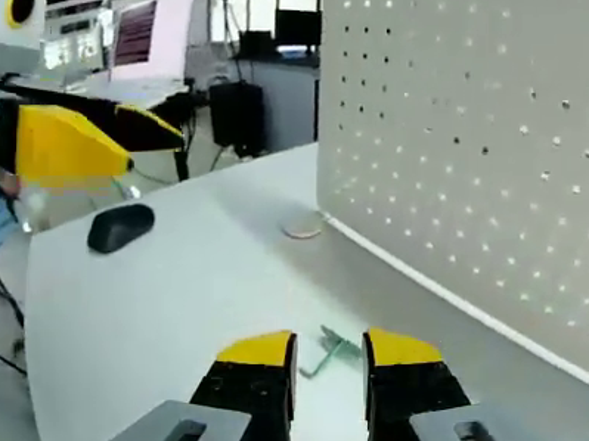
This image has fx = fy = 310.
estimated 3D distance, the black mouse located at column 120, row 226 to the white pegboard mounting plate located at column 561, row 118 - 45.0 centimetres
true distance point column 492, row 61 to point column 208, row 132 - 335.1 centimetres
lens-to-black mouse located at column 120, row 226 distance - 35.1 centimetres
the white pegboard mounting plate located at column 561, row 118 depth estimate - 13.8 centimetres
